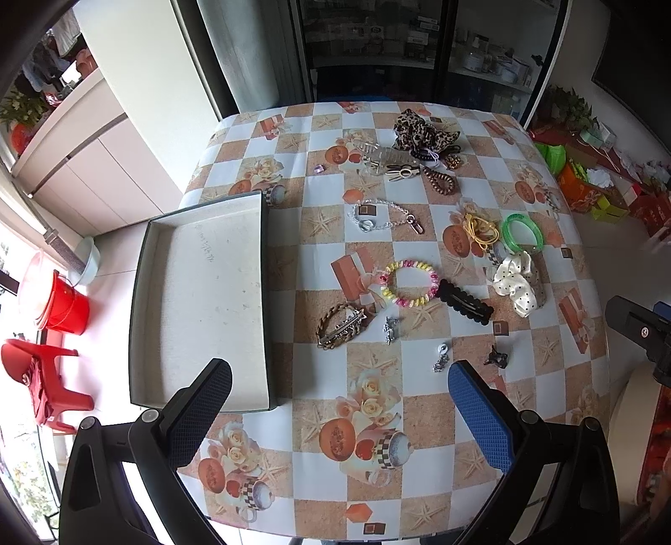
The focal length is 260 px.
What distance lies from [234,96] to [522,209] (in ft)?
2.128

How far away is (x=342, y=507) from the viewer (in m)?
0.225

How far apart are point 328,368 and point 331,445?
0.092 m

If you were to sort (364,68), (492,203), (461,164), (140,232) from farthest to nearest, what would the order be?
1. (140,232)
2. (364,68)
3. (461,164)
4. (492,203)

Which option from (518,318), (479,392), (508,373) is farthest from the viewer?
(518,318)

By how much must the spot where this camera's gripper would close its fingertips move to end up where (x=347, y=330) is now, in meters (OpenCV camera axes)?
(0.011, 0.017, 0.170)

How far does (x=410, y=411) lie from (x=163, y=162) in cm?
89.0

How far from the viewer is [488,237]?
0.337 meters

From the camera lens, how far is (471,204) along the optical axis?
36.0 cm

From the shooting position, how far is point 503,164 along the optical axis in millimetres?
388

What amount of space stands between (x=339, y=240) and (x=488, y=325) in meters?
0.231

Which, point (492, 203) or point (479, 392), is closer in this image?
point (479, 392)

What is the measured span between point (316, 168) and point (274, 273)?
7.78 inches

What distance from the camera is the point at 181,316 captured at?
12.32 inches

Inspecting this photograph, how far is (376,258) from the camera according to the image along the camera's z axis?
335mm

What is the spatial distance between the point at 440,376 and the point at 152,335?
398 millimetres

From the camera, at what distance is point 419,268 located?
326mm

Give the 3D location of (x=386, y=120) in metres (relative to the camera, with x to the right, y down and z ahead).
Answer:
(0.098, -0.342, 0.448)

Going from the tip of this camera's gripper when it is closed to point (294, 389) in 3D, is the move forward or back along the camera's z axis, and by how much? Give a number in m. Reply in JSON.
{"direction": "forward", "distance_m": 0.152}

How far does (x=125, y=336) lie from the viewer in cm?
89.7

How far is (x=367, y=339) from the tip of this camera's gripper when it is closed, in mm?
174

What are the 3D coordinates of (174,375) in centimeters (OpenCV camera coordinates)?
(-22.2, 12.0, 28.5)

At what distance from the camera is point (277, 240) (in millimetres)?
355

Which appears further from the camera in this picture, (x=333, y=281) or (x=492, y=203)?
(x=492, y=203)

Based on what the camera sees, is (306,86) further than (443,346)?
Yes

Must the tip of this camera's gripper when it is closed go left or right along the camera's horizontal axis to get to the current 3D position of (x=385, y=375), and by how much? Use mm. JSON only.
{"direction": "right", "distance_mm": 54}

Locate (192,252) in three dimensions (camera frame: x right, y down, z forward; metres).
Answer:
(-0.223, -0.052, 0.349)
